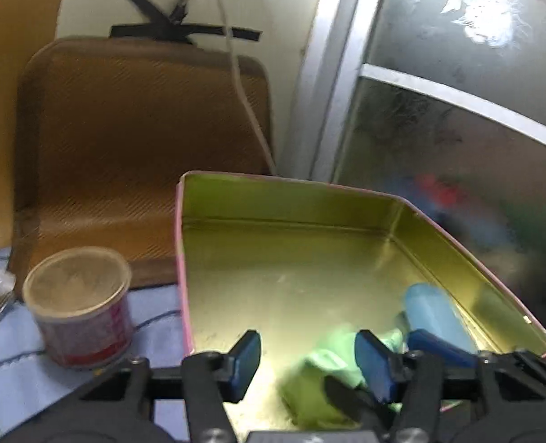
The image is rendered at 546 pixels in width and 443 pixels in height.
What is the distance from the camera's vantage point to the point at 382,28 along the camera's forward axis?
0.478 meters

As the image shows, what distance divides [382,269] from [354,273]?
4.3cm

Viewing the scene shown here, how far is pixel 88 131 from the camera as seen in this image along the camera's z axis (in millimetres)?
352

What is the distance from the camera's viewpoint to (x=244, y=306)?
11.22 inches

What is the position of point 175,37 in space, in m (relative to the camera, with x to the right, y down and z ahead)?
(-0.139, -0.254, 0.398)

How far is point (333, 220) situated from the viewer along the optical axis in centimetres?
44.3

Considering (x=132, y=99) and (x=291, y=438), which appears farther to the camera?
(x=132, y=99)

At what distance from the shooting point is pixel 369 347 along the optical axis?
11.6 centimetres

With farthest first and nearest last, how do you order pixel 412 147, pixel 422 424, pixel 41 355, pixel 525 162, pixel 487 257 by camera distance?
pixel 412 147 > pixel 487 257 > pixel 525 162 > pixel 41 355 > pixel 422 424

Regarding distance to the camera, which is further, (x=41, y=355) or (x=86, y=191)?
(x=86, y=191)

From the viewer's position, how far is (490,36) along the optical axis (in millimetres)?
341

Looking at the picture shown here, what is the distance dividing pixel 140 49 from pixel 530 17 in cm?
50.9

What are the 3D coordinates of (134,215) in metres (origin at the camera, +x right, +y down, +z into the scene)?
(-0.177, -0.011, 0.403)

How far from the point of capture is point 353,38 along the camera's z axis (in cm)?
51.0

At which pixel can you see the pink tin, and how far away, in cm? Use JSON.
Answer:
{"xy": [463, 262], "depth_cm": 33.4}

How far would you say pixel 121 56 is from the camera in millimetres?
347

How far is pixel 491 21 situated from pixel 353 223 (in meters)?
0.366

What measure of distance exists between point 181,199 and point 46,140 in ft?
0.672
